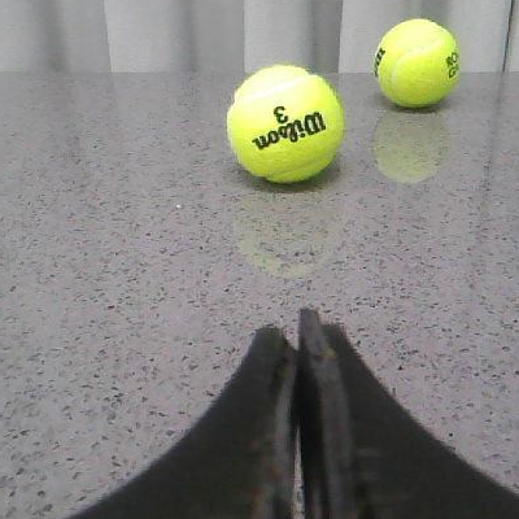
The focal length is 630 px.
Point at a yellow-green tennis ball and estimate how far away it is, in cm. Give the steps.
Pixel: (284, 122)
Opposite edges: (285, 65), (285, 182)
Size in pixels = 182 − 65 = 117 px
Real size ≈ 7.0 cm
Distance = focal length × real size ÷ size in pixels = 630 × 7.0 ÷ 117 = 37.7 cm
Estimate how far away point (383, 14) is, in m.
0.627
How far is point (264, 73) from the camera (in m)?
0.391
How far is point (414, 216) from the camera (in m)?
0.357
